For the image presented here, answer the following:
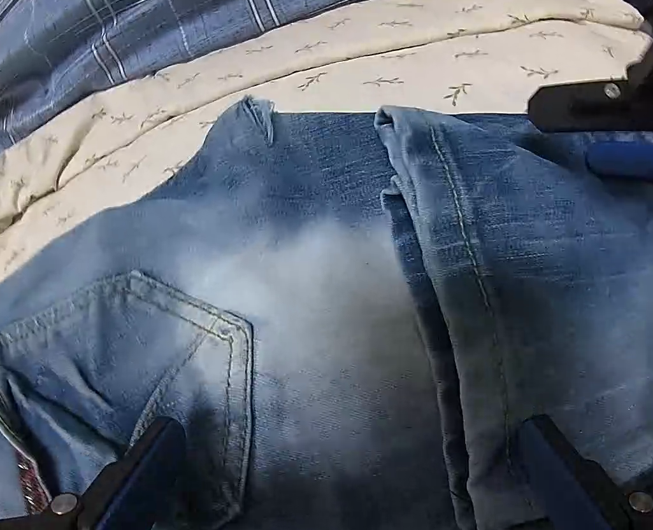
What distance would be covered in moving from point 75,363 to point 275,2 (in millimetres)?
357

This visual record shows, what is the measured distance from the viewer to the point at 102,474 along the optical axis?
0.236 ft

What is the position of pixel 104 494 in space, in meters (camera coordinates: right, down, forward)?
(-0.050, 0.049, 0.065)

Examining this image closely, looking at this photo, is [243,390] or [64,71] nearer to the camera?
[243,390]

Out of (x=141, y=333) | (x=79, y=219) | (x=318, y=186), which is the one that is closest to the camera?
(x=141, y=333)

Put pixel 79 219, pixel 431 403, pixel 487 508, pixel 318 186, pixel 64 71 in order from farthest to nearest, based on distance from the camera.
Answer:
pixel 64 71
pixel 79 219
pixel 318 186
pixel 431 403
pixel 487 508

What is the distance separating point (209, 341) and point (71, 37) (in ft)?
1.258

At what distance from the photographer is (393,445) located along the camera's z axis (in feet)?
0.355

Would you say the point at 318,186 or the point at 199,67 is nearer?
the point at 318,186

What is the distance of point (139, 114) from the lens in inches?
12.20

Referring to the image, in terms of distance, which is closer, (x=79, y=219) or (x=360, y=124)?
(x=360, y=124)

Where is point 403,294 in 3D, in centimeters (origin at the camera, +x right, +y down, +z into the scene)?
(2.7, 1.0, 13.6)

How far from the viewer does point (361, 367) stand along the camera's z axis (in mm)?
122

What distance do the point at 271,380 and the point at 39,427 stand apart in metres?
0.095

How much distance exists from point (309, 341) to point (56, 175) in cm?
33.6

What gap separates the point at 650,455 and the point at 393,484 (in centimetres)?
8.3

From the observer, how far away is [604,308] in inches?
4.24

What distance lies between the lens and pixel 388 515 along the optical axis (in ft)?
0.317

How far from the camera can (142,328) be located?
137 mm

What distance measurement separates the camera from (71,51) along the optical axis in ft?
0.991

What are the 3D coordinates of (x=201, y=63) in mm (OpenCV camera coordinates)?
(-120, -194, 325)

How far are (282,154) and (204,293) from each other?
3.01 inches

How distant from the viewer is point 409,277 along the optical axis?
138 millimetres
